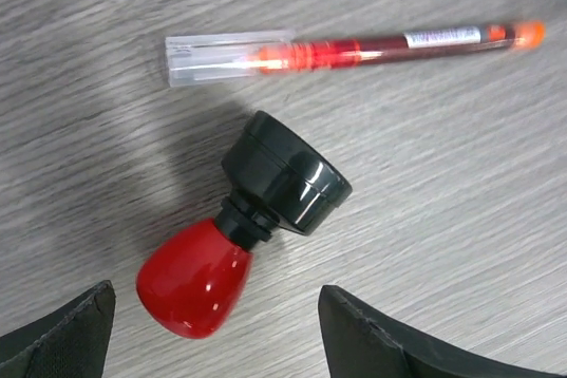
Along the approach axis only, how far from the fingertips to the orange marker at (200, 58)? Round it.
5 cm

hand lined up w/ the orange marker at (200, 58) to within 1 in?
no

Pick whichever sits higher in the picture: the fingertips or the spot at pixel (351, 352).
the fingertips

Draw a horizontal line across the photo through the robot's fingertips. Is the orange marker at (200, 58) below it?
no

